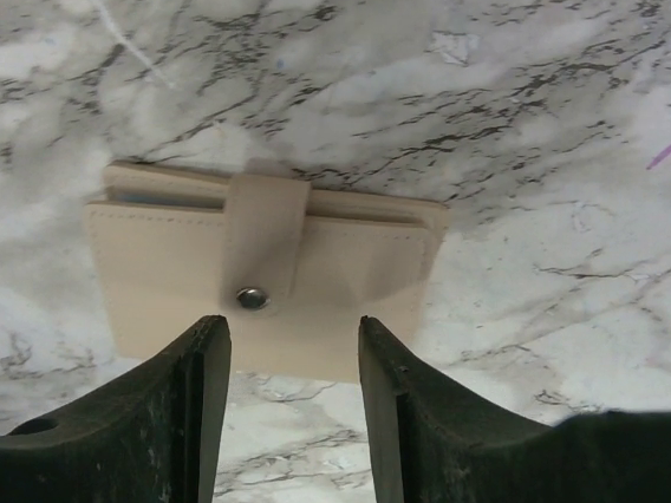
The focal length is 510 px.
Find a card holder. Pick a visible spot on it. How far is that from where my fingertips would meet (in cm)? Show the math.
Where the fingertips would meet: at (292, 329), depth ~ 14.9 cm
Card holder: at (337, 267), depth ~ 16.2 cm
Ahead = object depth - fingertip depth = 16.2 - 14.9 = 1.3 cm
Right of the fingertips ~ 1.4 cm
Down from the fingertips ~ -1.8 cm
Distance = sqrt(ahead**2 + right**2 + down**2) = sqrt(1.3**2 + 1.4**2 + (-1.8)**2) = 2.6 cm
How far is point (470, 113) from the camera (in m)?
0.133
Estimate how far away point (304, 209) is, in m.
0.148
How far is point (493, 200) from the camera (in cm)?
15.0
